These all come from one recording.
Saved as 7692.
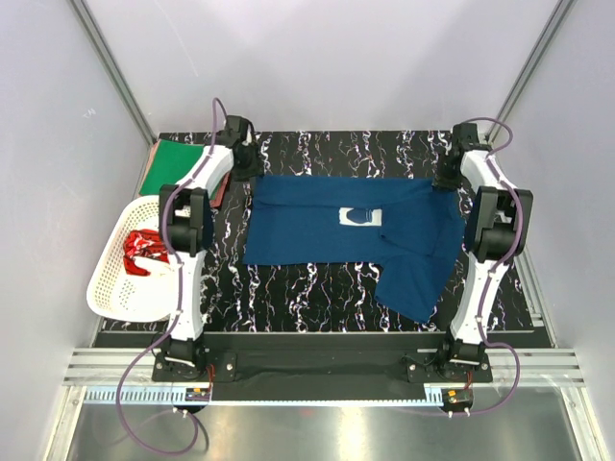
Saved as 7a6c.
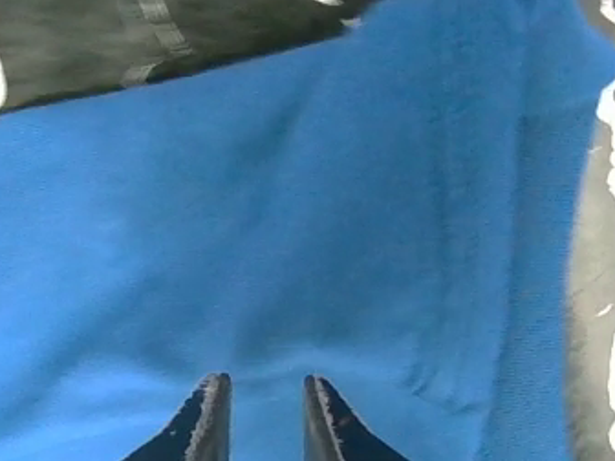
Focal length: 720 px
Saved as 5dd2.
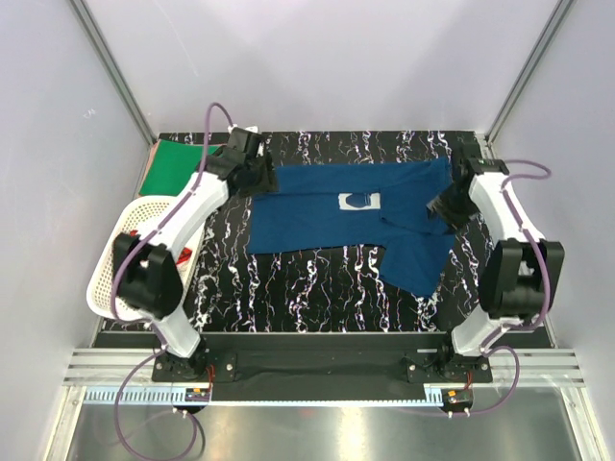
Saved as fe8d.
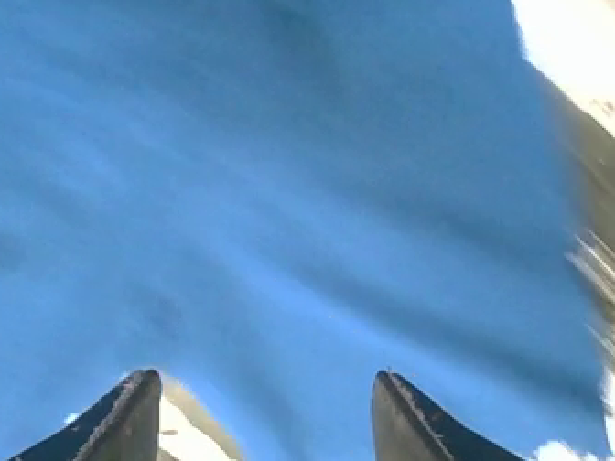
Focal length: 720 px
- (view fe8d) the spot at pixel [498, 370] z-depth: 284 millimetres
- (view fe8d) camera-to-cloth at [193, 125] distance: 242 millimetres
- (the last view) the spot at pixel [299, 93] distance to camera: 234 millimetres
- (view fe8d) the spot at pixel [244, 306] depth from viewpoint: 279 millimetres
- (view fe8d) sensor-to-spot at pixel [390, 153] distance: 241 millimetres
